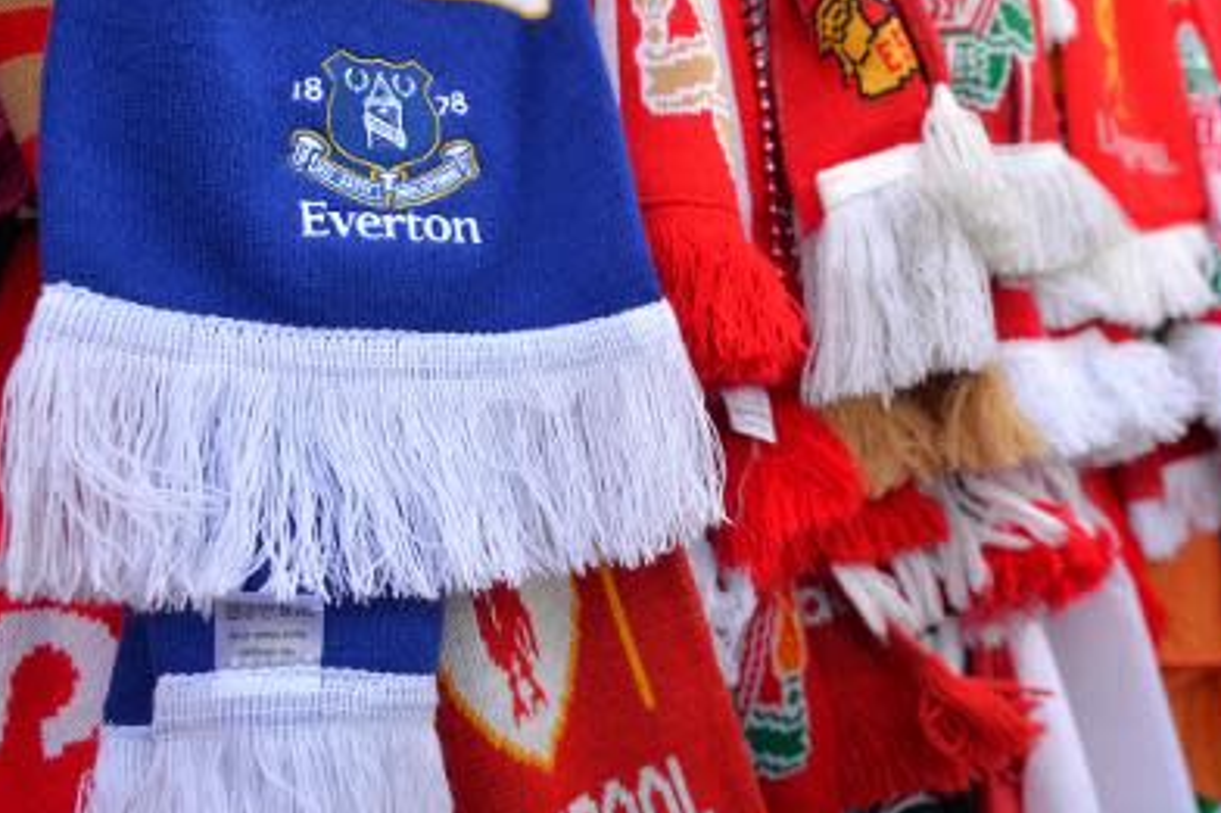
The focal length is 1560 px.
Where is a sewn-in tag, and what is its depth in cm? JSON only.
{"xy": [266, 633], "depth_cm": 51.9}
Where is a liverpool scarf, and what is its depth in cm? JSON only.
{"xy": [599, 746], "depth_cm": 60.3}
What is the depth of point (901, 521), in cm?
70.6
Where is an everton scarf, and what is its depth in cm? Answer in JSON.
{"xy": [272, 761], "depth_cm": 50.4}
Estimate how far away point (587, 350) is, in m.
0.564
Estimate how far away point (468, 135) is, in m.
0.574
